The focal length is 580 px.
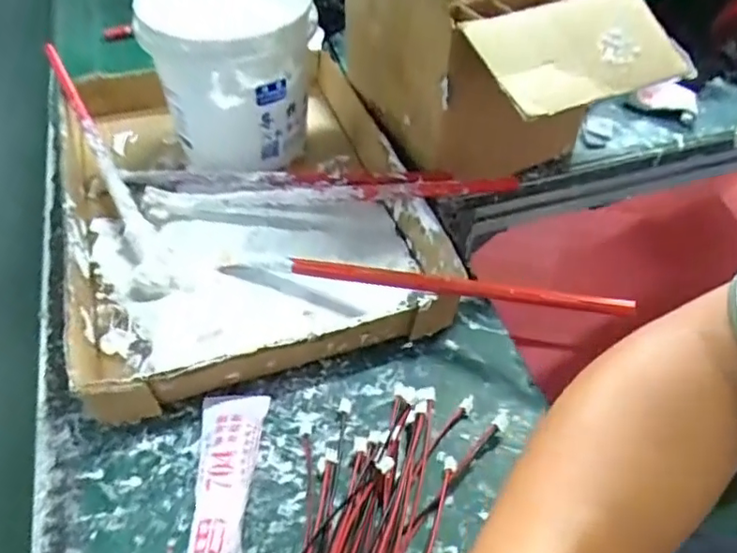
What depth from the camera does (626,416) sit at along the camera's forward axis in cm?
24.6

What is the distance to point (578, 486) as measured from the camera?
0.234 m

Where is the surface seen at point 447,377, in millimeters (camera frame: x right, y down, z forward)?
(49, 62, 360)

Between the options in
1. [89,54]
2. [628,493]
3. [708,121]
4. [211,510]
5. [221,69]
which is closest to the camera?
[628,493]

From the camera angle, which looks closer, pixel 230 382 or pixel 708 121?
pixel 230 382

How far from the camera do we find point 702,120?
0.494m

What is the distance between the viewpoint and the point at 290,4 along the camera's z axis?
1.626 ft

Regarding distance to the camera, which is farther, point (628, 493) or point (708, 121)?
point (708, 121)

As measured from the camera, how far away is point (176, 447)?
32.7cm

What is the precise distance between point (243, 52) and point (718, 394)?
13.34 inches

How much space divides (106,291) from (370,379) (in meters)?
0.190

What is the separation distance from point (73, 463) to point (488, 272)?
67.7 cm

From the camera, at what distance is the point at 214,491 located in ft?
0.961

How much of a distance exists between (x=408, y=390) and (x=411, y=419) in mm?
19

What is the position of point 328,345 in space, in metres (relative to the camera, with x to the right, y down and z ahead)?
(-0.024, 0.041, 0.351)

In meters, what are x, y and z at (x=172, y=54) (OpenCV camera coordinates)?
(-0.134, -0.152, 0.401)

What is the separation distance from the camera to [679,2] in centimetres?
50.6

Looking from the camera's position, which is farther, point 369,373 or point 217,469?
point 369,373

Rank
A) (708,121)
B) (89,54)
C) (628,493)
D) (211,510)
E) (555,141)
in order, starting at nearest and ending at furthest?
(628,493) → (211,510) → (555,141) → (708,121) → (89,54)

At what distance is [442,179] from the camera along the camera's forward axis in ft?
1.324

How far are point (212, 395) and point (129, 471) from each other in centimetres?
5.9

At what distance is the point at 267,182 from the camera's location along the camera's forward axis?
441 mm

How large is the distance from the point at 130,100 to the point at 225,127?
0.437 ft
